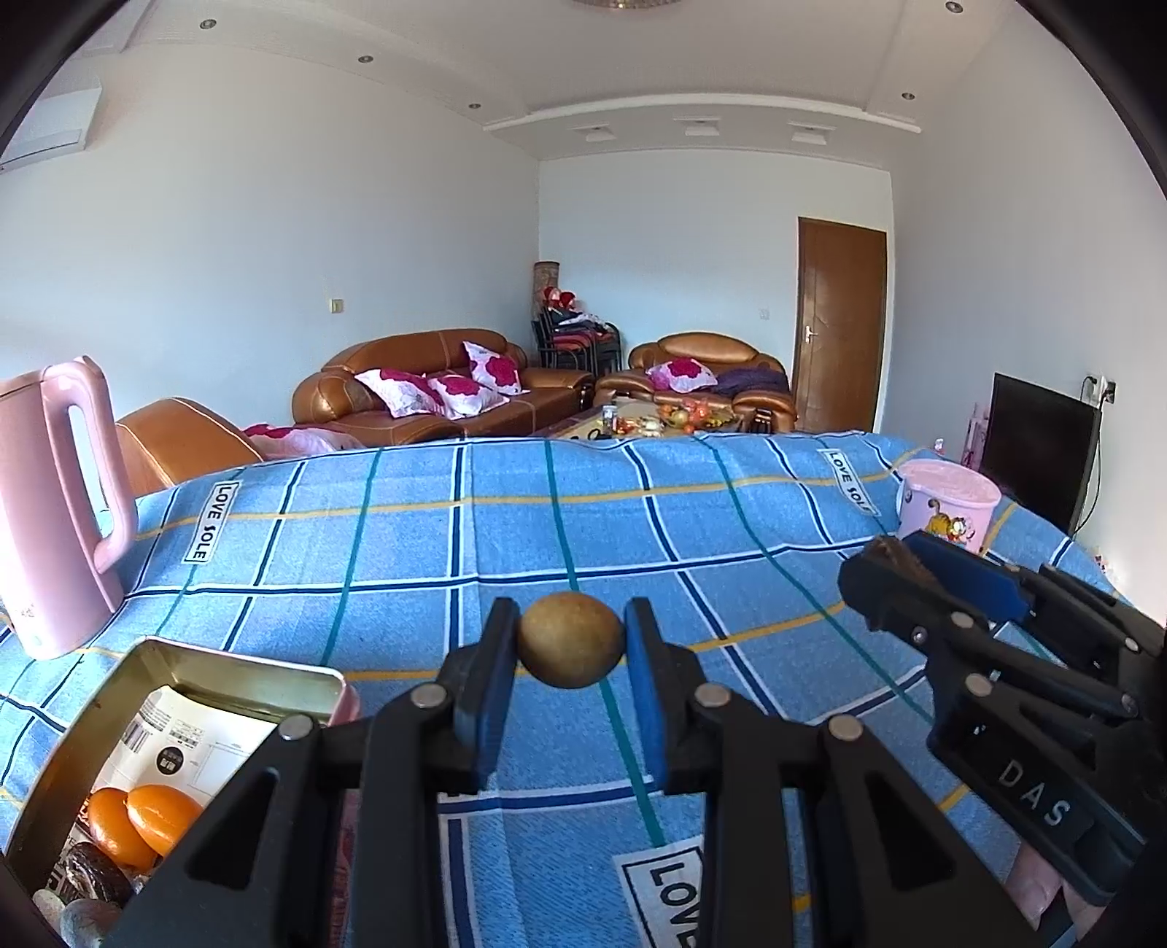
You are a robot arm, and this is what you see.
I'm wondering whether the brown round fruit seen at (569, 636) is less wide than 4.8 cm.
Yes.
